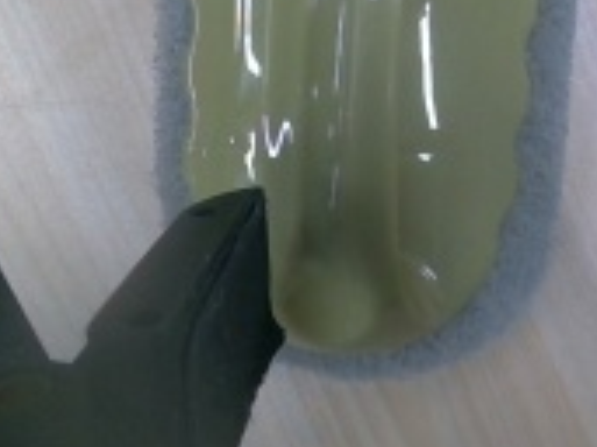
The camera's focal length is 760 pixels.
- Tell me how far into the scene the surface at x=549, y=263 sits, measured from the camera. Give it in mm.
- 164 mm
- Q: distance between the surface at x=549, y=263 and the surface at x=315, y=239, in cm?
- 6.8 cm
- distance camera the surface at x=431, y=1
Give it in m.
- 0.111 m
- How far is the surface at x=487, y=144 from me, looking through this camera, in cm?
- 12.5 cm
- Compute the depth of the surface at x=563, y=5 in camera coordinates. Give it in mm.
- 147 mm
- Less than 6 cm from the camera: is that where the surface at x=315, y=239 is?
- no
